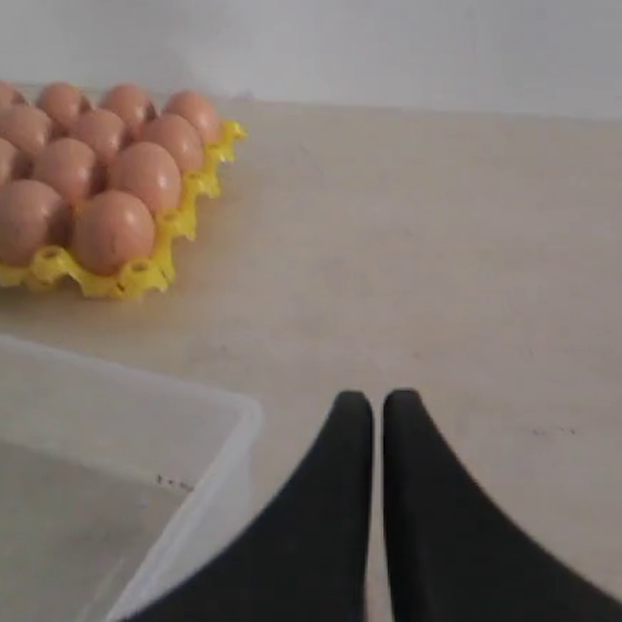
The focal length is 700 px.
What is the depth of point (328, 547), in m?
0.073
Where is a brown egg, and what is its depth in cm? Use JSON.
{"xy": [114, 225], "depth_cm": 39.2}
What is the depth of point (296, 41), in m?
0.654
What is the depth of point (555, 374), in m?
0.378
